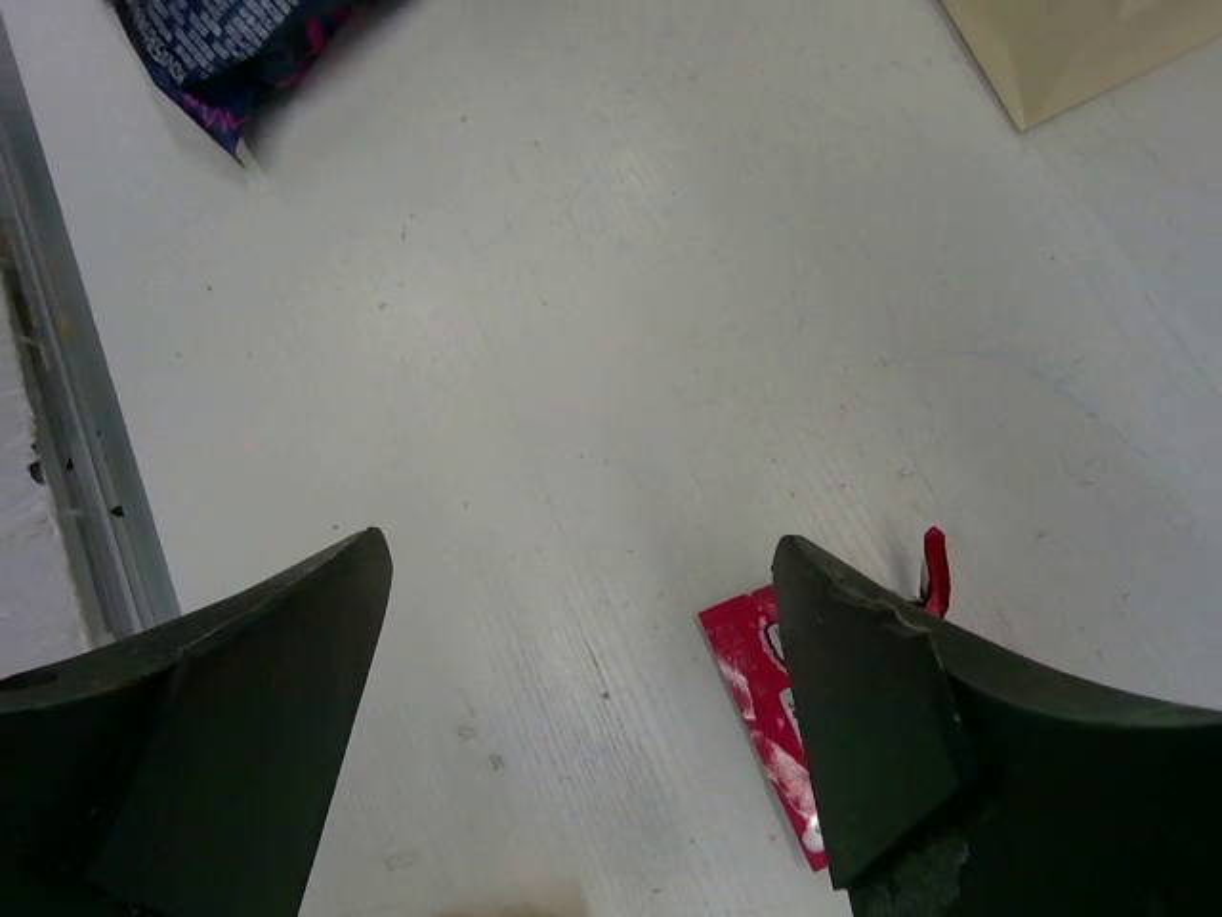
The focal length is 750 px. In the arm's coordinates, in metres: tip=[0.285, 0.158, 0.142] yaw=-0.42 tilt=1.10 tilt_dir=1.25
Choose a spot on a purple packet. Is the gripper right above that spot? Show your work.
Purple packet: at (218, 56)
Where the gripper would land: (661, 586)
Gap right in the picture ≈ -0.176 m
Gap up in the picture ≈ 0.214 m
Picture right, in the arm's axes = (cos(yaw), sin(yaw)) = (cos(-0.42), sin(-0.42)) = (0.913, -0.408)
Picture up, in the arm's axes = (-sin(yaw), cos(yaw)) = (0.408, 0.913)
Move = gap right × picture right + gap up × picture up = -0.176 × (0.913, -0.408) + 0.214 × (0.408, 0.913) = (-0.073, 0.267) m
Target = tip + move = (0.285, 0.158) + (-0.073, 0.267) = (0.212, 0.425) m
Distance to move = √((-0.073)² + 0.267²) = 0.277 m
Lined up (within 0.02 m)? 0.277 ≥ 0.02, so no
